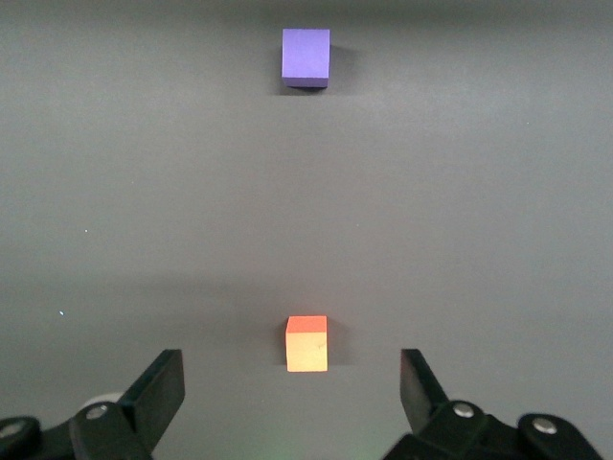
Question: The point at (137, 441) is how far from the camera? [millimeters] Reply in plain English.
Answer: The camera sees the point at (137, 441) at a depth of 87 millimeters.

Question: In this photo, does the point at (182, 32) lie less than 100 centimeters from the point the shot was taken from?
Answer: Yes.

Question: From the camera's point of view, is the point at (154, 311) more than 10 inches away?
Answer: Yes.

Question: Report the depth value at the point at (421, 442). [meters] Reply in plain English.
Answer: The point at (421, 442) appears at a camera distance of 0.086 meters.

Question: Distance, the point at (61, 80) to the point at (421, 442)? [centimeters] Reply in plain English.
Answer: The point at (421, 442) lies at a distance from the point at (61, 80) of about 67.0 centimeters.

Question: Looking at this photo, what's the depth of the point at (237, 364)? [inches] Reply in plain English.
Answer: From the lens, the point at (237, 364) is about 24.4 inches away.

